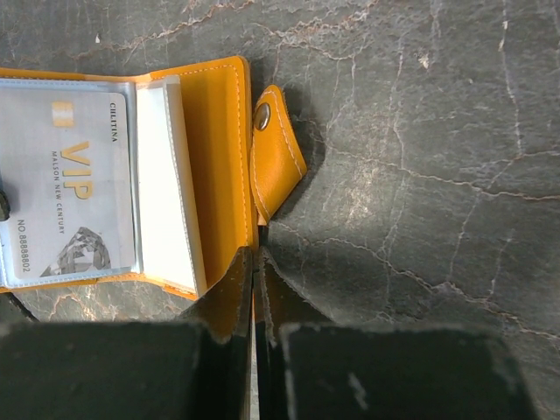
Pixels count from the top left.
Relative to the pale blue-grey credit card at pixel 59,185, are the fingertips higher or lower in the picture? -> lower
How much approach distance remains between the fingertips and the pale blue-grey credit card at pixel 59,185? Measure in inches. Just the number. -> 1.3
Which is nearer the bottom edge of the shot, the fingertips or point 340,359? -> point 340,359
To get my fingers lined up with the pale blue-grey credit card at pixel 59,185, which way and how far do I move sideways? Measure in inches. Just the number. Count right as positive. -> -3.4
